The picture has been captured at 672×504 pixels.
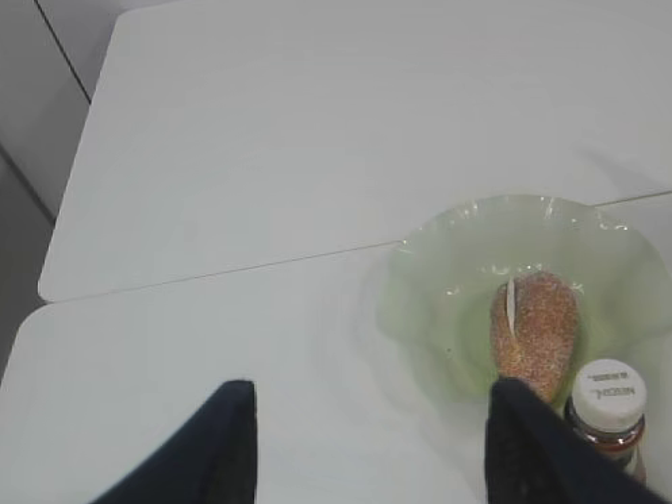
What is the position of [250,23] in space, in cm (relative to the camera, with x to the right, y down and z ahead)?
(-12.4, -33.5, 98.4)

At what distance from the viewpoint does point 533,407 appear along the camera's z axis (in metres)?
0.105

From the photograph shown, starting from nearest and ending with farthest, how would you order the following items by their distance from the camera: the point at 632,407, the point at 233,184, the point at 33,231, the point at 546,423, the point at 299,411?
the point at 546,423
the point at 632,407
the point at 299,411
the point at 233,184
the point at 33,231

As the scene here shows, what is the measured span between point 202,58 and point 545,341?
26.38 inches

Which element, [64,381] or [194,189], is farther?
[194,189]

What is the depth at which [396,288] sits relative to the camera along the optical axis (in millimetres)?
531

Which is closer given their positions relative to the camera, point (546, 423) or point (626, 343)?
point (546, 423)

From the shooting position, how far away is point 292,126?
787 millimetres

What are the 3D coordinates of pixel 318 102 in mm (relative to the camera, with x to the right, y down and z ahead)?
(-21, -183, 811)

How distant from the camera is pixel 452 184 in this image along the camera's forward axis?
668 mm

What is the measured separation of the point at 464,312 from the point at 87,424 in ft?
1.052

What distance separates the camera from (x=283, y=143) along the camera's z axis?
76.6cm

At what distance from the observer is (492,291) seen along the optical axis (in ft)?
1.846

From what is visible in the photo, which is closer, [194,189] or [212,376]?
[212,376]

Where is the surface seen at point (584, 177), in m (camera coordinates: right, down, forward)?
(0.242, -0.072, 0.640)

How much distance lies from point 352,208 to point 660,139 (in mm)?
315

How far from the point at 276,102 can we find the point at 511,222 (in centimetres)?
37.9

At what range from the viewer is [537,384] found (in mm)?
453

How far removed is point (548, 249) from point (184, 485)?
1.696ft

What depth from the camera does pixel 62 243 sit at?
2.335 feet

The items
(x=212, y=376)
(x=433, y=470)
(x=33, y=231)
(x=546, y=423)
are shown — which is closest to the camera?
(x=546, y=423)

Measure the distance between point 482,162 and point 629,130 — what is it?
0.153 meters

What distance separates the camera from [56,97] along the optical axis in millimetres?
1176
